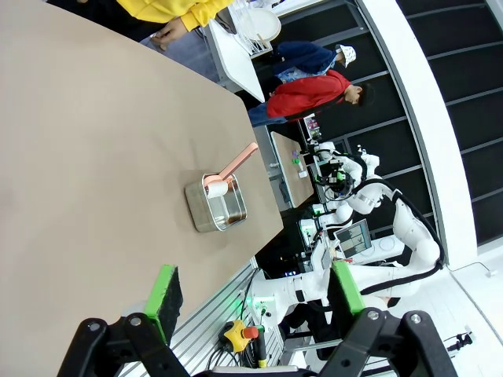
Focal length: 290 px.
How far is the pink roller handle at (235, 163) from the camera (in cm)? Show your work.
Actual span: about 10.7 cm
Edges: (221, 177), (256, 143)
Apparent span = sqrt((256 - 221)^2 + (177 - 143)^2) = 49 px
Depth = focal length * actual span / apparent span = 290 * 10.7 / 49 = 63.3 cm
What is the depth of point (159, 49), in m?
2.294
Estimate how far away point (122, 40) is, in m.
0.514
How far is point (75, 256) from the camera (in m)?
0.312
